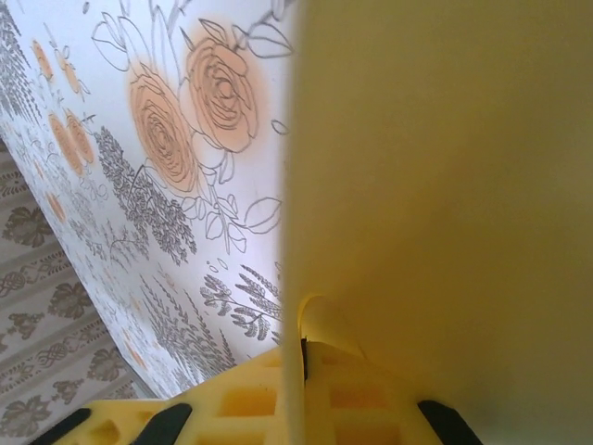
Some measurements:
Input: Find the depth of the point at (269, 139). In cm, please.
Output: Approximately 7.9 cm.
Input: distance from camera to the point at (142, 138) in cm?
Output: About 13.0 cm from the camera.
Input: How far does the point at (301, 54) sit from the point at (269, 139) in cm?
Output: ~2.1 cm
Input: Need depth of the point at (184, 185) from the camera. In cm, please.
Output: It's roughly 12.2 cm from the lens.
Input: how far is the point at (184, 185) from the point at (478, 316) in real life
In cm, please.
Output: I'd say 9.5 cm.
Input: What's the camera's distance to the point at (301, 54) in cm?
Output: The camera is 6.2 cm from the point at (301, 54).
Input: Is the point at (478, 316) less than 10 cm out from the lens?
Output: yep
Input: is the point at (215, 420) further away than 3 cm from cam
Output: yep
